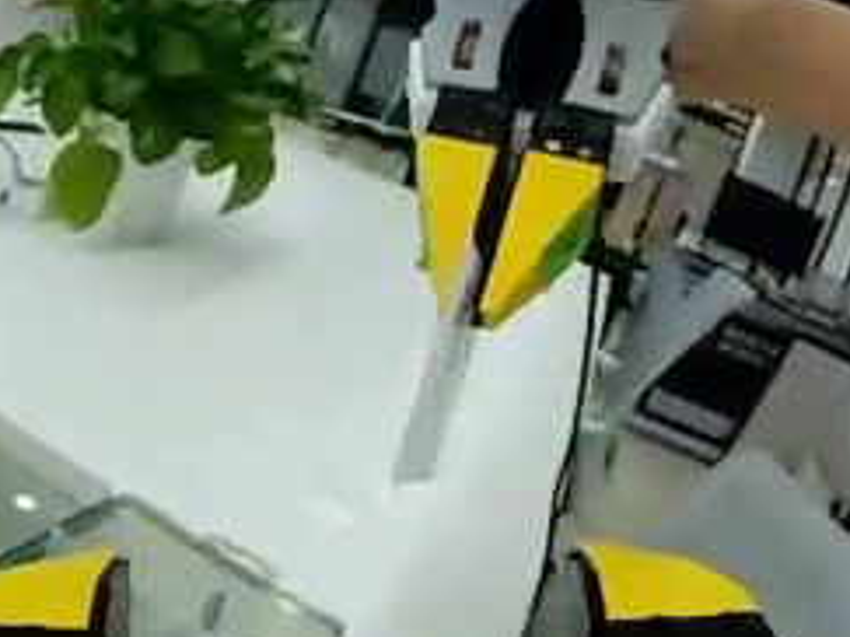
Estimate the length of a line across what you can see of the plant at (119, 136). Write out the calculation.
Physical size ≈ 26.6 cm
Edges: (57, 216), (226, 1)
Size in pixels = √((226 − 57)² + (216 − 1)²) = 273 px
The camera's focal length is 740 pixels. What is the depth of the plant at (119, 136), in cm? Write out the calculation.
Distance = focal length × physical size / size in pixels = 740 × 26.6 / 273 = 72.1 cm
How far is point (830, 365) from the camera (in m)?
2.46
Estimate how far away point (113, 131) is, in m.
0.68
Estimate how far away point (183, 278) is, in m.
0.73
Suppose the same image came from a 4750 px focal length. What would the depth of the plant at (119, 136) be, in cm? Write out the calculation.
Distance = focal length × physical size / size in pixels = 4750 × 26.6 / 273 = 462.8 cm
